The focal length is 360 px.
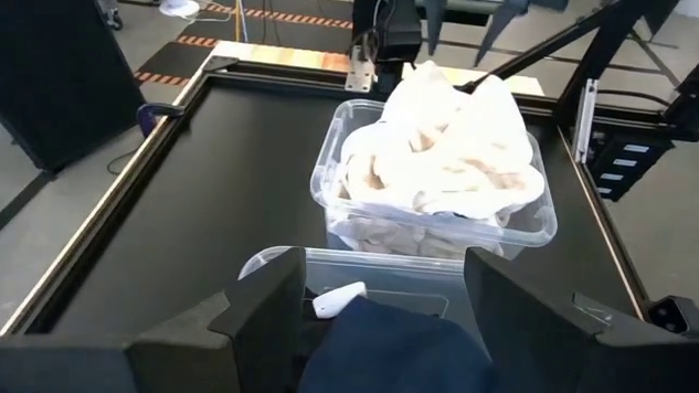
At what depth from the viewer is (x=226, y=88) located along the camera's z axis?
28.79 inches

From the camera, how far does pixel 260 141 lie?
2.069 ft

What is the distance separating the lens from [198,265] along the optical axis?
1.527 feet

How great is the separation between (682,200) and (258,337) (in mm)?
2541

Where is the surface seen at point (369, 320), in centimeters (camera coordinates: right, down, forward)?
(1.8, 11.1, 31.7)

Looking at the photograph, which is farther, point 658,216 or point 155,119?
point 658,216

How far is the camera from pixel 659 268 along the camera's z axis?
1.569 metres

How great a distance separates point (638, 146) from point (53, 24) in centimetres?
201.2

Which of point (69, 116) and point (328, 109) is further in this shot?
point (69, 116)

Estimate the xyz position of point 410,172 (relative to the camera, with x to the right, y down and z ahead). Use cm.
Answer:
(5.3, -2.1, 31.3)

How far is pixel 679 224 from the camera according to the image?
1.749m

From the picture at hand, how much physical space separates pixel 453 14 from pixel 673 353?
3.660ft

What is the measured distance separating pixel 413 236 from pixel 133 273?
1.174 feet

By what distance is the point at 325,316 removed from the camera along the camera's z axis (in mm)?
335

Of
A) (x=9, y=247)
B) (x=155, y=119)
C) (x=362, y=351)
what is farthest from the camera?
(x=9, y=247)

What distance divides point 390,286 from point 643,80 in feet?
11.411

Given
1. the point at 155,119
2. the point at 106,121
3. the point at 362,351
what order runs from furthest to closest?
the point at 106,121 > the point at 155,119 > the point at 362,351

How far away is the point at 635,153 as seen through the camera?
75.2 cm

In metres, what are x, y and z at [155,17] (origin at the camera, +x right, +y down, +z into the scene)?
(-1.522, -1.405, 2.803)

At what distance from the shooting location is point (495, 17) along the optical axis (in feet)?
1.203

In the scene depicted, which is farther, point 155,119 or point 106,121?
point 106,121

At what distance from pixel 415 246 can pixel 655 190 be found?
7.317ft

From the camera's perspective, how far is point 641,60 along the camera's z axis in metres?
3.012
